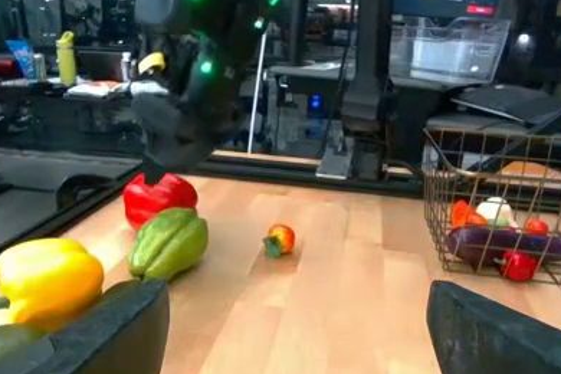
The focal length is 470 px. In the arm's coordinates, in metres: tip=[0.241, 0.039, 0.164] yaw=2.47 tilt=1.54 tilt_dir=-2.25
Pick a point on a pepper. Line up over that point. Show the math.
Pepper: pixel (173, 236)
Going straight down, the gripper lands: below the picture
Offset right in the picture ≈ -0.094 m
Offset up in the picture ≈ 0.330 m
Picture right, in the arm's axes = (cos(yaw), sin(yaw)) = (cos(2.47), sin(2.47)) = (-0.783, 0.622)
Picture up, in the arm's axes = (-sin(yaw), cos(yaw)) = (-0.622, -0.783)
Move = offset right × picture right + offset up × picture up = -0.094 × (-0.783, 0.622) + 0.330 × (-0.622, -0.783) = (-0.132, -0.317) m
Target = tip + move = (0.241, 0.039) + (-0.132, -0.317) = (0.109, -0.278) m
Distance to move = √((-0.132)² + (-0.317)²) = 0.343 m
Lined up before the move (within 0.02 m)? 0.343 ≥ 0.02, so no
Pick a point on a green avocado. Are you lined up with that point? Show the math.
Green avocado: pixel (9, 337)
Going straight down, the gripper lands: below the picture
Offset right in the picture ≈ -0.177 m
Offset up in the picture ≈ 0.168 m
Picture right, in the arm's axes = (cos(yaw), sin(yaw)) = (cos(2.47), sin(2.47)) = (-0.783, 0.622)
Picture up, in the arm's axes = (-sin(yaw), cos(yaw)) = (-0.622, -0.783)
Move = offset right × picture right + offset up × picture up = -0.177 × (-0.783, 0.622) + 0.168 × (-0.622, -0.783) = (0.034, -0.242) m
Target = tip + move = (0.241, 0.039) + (0.034, -0.242) = (0.275, -0.203) m
Distance to move = √(0.034² + (-0.242)²) = 0.244 m
Lined up (within 0.02 m)? 0.244 ≥ 0.02, so no
